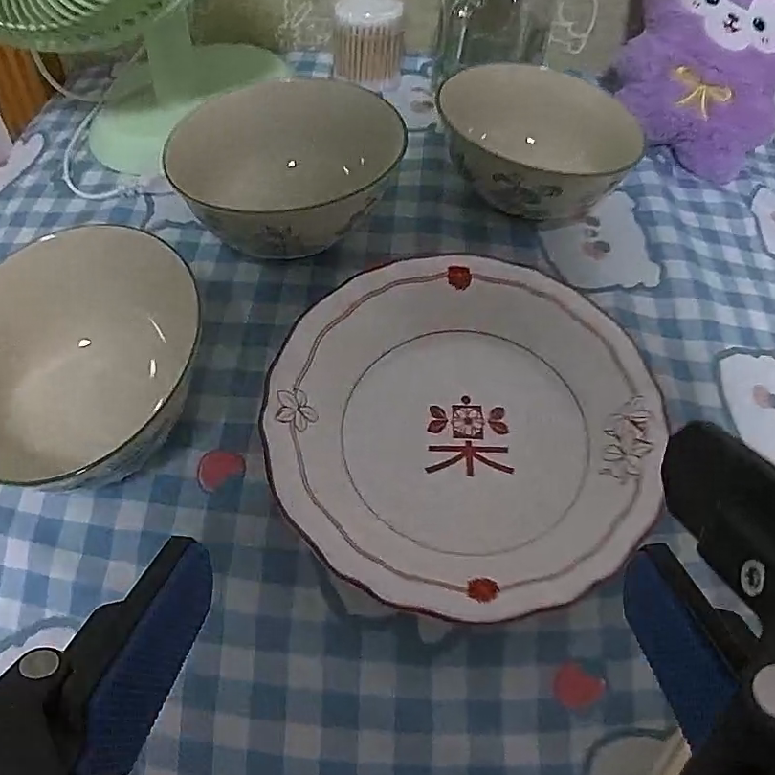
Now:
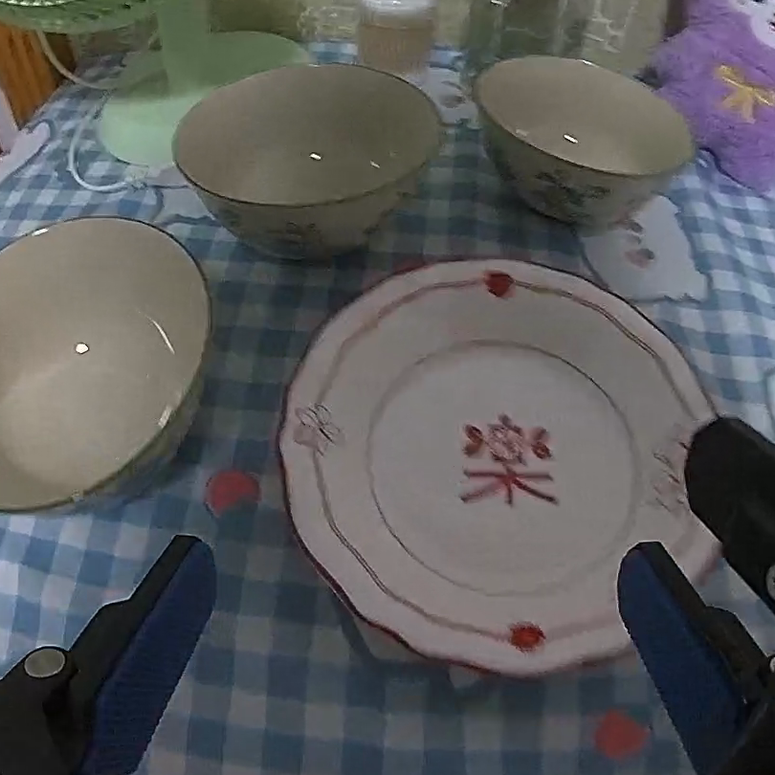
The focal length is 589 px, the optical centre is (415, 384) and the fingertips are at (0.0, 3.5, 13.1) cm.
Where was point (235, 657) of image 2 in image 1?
[225, 617]
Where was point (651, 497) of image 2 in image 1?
[601, 467]
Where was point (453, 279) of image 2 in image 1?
[418, 274]
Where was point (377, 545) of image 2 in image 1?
[350, 512]
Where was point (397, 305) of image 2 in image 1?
[367, 299]
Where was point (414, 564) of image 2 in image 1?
[384, 528]
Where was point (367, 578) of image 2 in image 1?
[342, 540]
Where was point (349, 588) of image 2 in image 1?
[326, 549]
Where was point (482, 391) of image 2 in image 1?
[445, 375]
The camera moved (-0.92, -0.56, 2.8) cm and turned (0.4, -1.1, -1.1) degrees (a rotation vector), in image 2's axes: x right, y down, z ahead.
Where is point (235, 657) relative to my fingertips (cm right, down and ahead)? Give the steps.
Same point in image 1: (225, 617)
Lens distortion: too large to triangulate
Estimated depth ≈ 19.6 cm
Right of the camera ≈ -6.7 cm
Down from the camera ≈ 10.2 cm
From the fingertips = (right, down, depth) − fingertips = (-6.7, 10.2, 19.6) − (0.0, 3.5, 13.1) = (-6.7, 6.7, 6.5) cm
Between the fingers? no
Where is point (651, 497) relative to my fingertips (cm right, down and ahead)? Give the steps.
Same point in image 1: (601, 467)
Lens distortion: too large to triangulate
Estimated depth ≈ 22.6 cm
Right of the camera ≈ 9.7 cm
Down from the camera ≈ 4.6 cm
From the fingertips = (right, down, depth) − fingertips = (9.7, 4.6, 22.6) − (0.0, 3.5, 13.1) = (9.7, 1.1, 9.5) cm
Between the fingers? no
